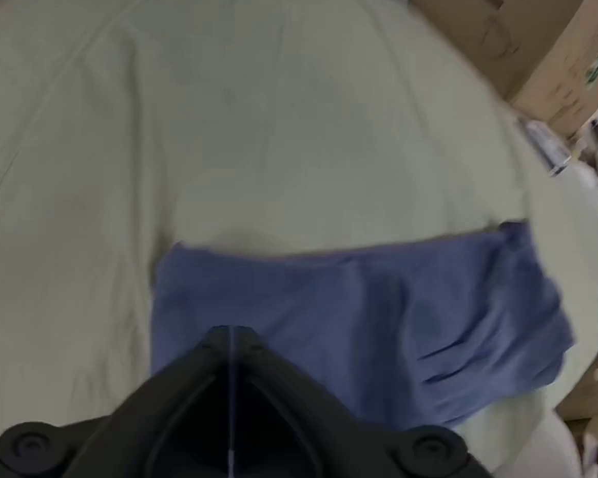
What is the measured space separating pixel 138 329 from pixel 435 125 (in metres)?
0.440

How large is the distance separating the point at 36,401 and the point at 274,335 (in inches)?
7.04

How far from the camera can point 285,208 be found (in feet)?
0.806

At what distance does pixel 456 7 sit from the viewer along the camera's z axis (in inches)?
25.39

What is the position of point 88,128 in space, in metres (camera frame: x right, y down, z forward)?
(-0.201, -0.105, 0.216)

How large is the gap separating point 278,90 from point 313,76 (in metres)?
0.067

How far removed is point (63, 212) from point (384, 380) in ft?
0.938

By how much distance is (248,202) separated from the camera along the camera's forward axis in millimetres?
237

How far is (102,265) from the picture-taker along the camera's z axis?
0.585ft

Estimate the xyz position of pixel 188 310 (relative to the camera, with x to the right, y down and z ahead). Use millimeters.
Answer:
(-72, 50, 183)

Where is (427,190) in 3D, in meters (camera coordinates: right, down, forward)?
(0.149, -0.051, 0.314)

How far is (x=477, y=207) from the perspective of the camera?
13.17 inches

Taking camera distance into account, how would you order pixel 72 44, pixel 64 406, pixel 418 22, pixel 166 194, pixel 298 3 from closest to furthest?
pixel 64 406 → pixel 166 194 → pixel 72 44 → pixel 298 3 → pixel 418 22

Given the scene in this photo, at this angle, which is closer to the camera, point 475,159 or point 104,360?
point 104,360

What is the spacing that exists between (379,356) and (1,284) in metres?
0.298

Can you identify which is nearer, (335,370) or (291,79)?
(335,370)

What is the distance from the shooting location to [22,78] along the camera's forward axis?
0.688 ft

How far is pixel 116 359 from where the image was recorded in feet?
0.520

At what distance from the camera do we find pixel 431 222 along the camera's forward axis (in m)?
0.295

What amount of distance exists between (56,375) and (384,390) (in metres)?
0.234

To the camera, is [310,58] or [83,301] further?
[310,58]

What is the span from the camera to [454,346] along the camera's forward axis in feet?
0.783

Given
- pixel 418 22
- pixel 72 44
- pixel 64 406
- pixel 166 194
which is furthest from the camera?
pixel 418 22
